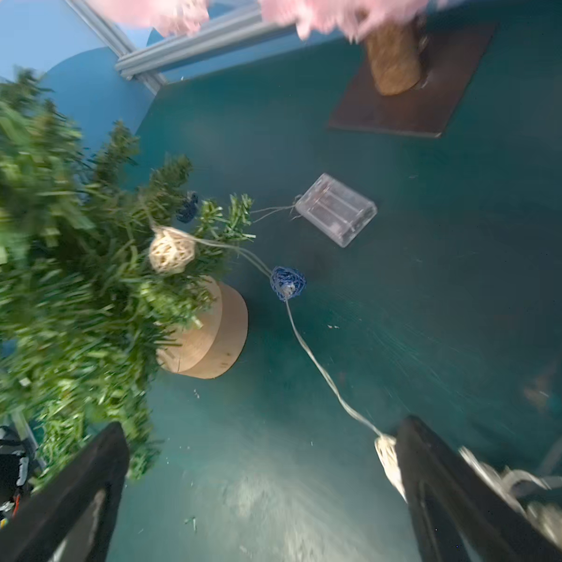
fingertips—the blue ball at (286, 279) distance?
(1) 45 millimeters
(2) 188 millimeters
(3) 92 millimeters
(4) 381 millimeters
2
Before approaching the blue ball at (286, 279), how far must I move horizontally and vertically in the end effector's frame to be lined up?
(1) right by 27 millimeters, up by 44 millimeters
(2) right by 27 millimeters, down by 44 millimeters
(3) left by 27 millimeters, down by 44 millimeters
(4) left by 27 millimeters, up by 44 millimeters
2
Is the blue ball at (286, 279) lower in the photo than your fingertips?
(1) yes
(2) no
2
